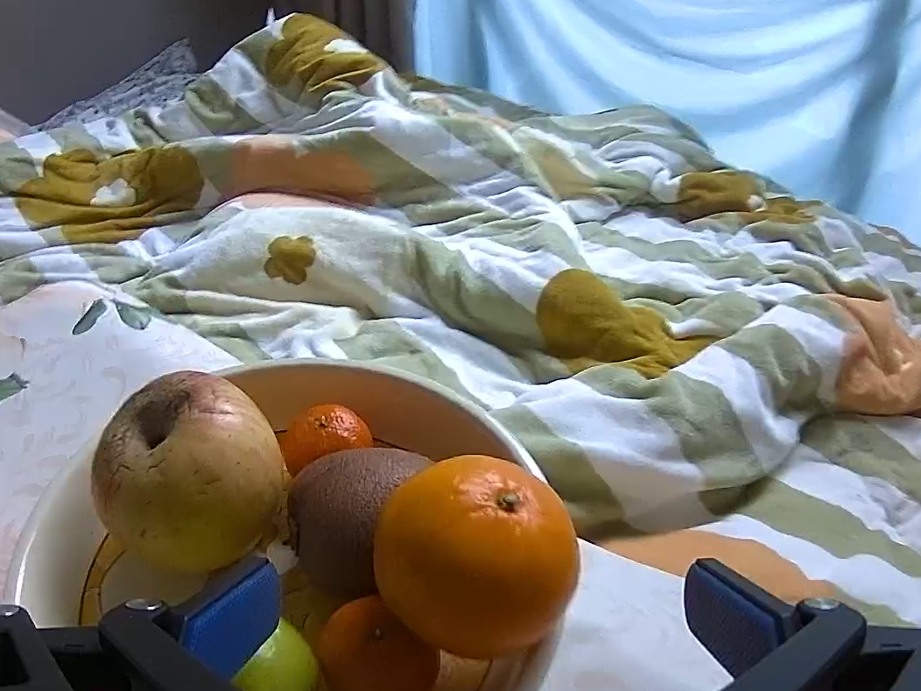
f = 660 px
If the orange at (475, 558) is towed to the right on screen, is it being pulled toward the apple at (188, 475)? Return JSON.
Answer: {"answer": "no"}
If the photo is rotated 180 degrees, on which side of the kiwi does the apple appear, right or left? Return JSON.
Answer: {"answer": "right"}
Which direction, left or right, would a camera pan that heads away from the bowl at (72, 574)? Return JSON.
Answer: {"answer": "right"}
